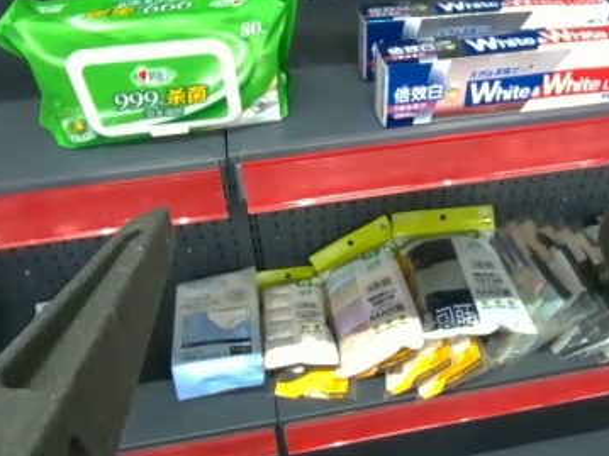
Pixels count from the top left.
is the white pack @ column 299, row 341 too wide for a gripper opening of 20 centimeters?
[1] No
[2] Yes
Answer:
[1]
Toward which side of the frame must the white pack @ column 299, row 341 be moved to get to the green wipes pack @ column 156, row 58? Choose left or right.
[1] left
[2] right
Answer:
[1]
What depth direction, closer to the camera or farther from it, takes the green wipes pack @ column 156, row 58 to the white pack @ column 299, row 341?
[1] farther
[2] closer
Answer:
[1]
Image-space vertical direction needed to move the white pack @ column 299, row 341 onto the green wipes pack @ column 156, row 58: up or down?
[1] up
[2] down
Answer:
[1]
